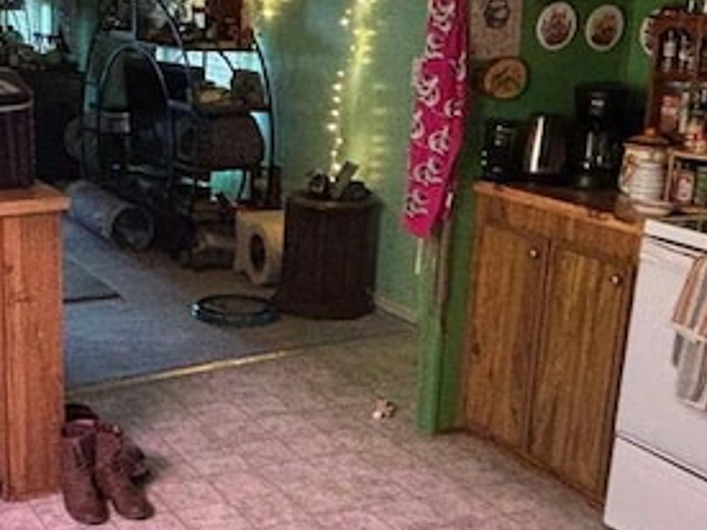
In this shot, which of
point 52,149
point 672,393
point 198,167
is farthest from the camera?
point 52,149

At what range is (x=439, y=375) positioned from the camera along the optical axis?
396 centimetres

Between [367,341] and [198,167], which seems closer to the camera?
[367,341]

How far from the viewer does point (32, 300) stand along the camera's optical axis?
3.21 m

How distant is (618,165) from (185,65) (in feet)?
10.6

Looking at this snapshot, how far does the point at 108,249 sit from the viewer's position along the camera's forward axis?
21.0ft

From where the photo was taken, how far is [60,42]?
8.47 meters

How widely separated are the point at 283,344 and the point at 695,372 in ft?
7.37

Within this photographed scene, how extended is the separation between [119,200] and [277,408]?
2.82 m

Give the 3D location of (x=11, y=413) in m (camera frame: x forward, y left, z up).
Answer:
(3.27, 1.01, -0.44)

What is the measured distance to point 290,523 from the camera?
131 inches

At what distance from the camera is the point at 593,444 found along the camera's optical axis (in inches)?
138

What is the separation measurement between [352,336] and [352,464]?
4.54ft

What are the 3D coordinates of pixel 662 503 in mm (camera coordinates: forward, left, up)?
(3193, -817, -640)

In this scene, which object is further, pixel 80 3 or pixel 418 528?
pixel 80 3

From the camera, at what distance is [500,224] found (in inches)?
149

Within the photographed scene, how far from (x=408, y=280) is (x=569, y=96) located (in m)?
1.54

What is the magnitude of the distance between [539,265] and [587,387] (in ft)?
1.34

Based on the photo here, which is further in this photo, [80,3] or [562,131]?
[80,3]

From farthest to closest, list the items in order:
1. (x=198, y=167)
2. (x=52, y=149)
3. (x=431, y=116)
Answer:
(x=52, y=149), (x=198, y=167), (x=431, y=116)

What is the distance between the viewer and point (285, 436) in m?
3.94

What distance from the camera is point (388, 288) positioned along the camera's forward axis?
548 cm

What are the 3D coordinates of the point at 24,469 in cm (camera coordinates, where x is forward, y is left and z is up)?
(333, 99, -62)
